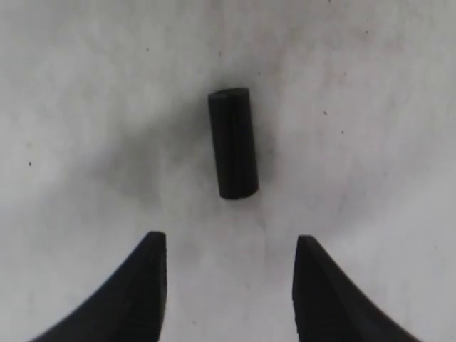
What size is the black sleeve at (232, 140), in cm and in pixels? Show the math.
Actual size ≈ 4.1 cm
Endpoints: (227, 89), (239, 198)
Size in pixels = √((239 - 227)² + (198 - 89)²) = 110 px
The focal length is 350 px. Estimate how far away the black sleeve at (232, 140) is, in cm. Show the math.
Distance = focal length · actual size / size in pixels = 350 · 4.1 / 110 = 13.0 cm
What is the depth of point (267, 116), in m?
0.14
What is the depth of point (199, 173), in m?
0.14
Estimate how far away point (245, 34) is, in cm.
13.0
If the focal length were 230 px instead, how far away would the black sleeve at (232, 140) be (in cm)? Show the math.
Distance = focal length · actual size / size in pixels = 230 · 4.1 / 110 = 8.6 cm
